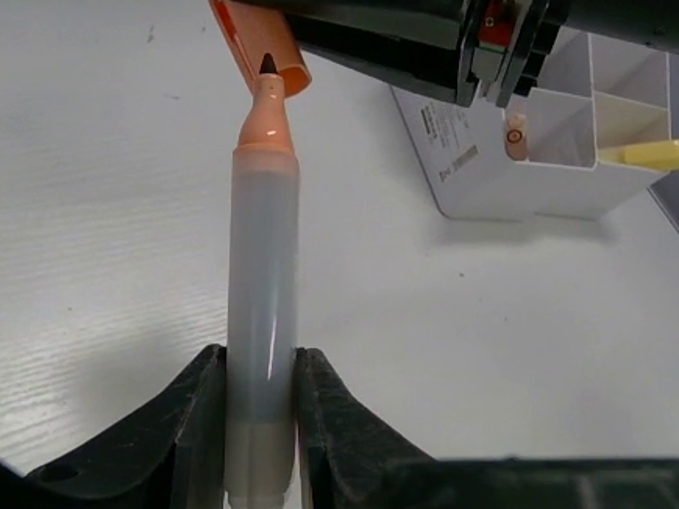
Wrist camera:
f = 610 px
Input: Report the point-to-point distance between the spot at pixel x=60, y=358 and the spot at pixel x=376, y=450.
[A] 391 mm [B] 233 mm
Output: B
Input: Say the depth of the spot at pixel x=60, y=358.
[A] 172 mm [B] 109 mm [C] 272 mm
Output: C
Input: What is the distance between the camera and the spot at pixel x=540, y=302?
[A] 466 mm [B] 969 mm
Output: A
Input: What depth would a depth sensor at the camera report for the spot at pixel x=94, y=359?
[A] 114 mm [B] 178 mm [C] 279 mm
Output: C
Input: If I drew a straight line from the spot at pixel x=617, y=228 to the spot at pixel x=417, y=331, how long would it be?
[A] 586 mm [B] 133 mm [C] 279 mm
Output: C
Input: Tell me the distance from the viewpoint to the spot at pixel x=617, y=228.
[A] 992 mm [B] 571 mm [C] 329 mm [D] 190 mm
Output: B
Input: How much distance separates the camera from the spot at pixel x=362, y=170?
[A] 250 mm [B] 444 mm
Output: B
